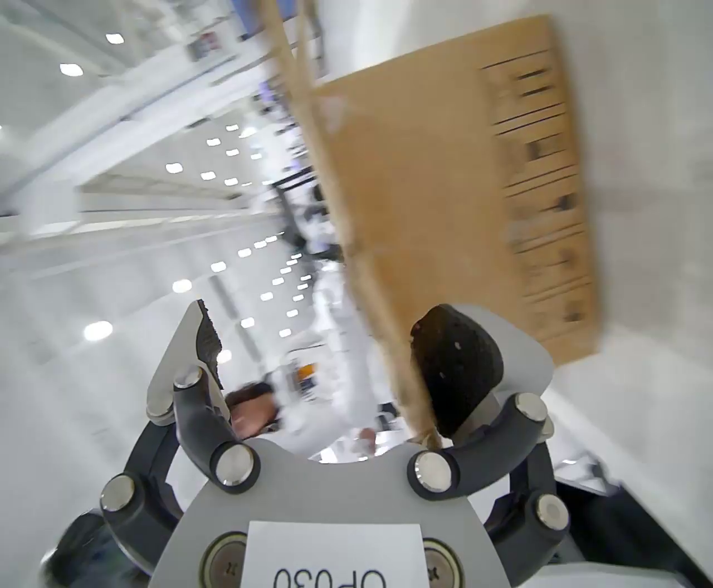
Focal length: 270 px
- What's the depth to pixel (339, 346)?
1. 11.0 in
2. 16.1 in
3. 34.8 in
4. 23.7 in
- 4. 23.7 in
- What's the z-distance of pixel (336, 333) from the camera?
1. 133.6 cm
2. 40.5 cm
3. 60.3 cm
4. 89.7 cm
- 3. 60.3 cm
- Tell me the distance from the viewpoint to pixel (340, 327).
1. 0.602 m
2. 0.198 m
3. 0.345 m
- 1. 0.602 m
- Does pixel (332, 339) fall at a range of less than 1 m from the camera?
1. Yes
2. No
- 1. Yes
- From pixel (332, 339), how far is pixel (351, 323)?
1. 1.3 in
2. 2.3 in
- 2. 2.3 in
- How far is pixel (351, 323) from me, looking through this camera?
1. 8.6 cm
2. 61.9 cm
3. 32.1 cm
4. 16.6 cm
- 2. 61.9 cm
